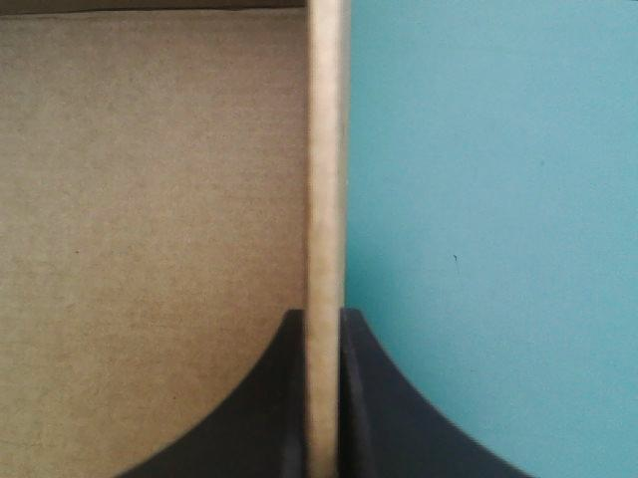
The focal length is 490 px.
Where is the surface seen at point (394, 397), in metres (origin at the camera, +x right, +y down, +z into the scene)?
(0.012, 0.030, 0.081)

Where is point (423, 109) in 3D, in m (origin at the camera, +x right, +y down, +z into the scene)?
(0.077, -0.079, 0.363)

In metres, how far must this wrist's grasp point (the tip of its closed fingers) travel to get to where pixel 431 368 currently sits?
0.21

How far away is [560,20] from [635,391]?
257 millimetres

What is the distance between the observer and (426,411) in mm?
77

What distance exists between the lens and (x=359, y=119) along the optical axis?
14.56 inches

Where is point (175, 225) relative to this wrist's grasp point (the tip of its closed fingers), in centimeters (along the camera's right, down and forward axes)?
(-4.1, -2.9, 1.6)

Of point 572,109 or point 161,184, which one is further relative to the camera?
point 572,109

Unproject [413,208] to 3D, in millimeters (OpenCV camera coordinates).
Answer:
(66, -5, 340)

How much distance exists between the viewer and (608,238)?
31.2 centimetres

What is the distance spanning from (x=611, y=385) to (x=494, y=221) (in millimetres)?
116

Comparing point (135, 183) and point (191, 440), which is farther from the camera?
point (135, 183)

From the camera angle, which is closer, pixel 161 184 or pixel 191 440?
pixel 191 440

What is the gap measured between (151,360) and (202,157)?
6.0 centimetres

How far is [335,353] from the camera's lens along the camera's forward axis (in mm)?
88

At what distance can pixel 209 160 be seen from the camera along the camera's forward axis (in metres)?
0.14

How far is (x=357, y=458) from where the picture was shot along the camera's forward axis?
0.07 meters

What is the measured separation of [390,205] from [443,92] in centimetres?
9.6

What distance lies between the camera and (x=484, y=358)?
30.3 centimetres

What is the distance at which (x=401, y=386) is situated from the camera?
8.5cm

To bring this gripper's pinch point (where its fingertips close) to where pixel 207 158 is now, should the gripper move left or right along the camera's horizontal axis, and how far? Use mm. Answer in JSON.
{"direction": "left", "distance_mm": 32}

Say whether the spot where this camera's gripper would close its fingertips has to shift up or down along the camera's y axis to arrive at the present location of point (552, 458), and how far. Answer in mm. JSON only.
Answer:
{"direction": "down", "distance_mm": 106}

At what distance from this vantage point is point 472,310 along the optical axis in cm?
31.2

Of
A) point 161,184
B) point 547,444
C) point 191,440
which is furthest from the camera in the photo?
point 547,444

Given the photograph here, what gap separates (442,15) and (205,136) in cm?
30.7

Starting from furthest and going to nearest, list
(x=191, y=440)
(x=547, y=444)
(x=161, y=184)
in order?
(x=547, y=444) > (x=161, y=184) > (x=191, y=440)
